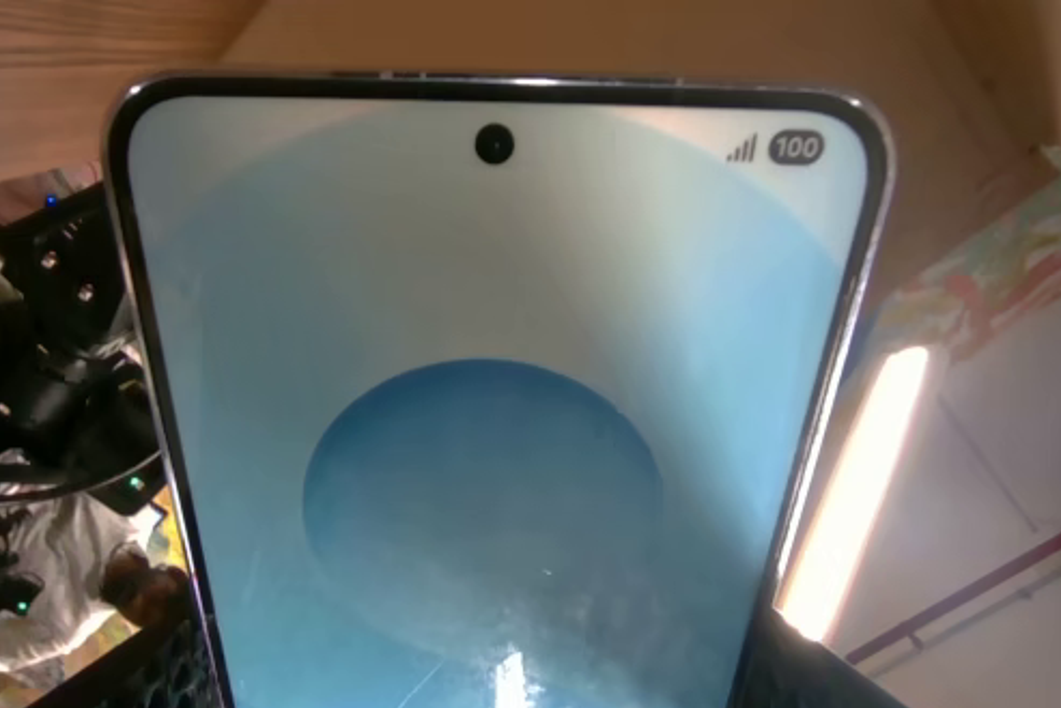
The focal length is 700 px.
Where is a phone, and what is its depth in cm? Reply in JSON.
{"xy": [493, 282], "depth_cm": 7.0}
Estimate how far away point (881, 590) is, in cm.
219.1
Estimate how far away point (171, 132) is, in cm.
6.4
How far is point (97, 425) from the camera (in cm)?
41.2
